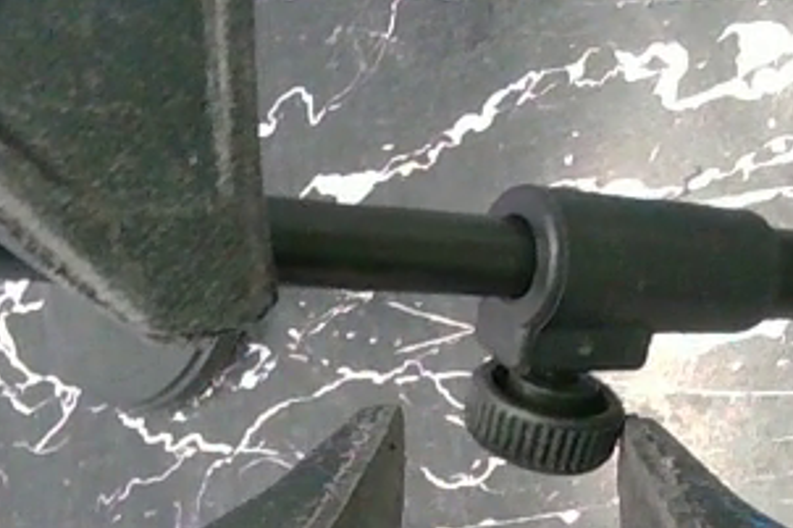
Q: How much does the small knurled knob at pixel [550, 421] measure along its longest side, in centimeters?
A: 2.1
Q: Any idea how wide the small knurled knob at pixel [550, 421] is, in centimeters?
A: 1.3
